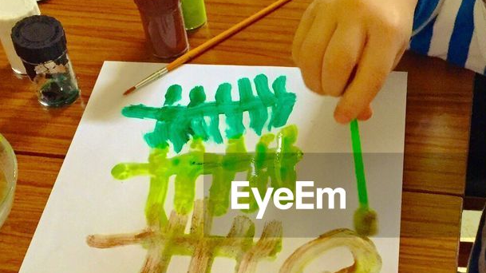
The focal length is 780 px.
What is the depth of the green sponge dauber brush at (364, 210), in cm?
66.7
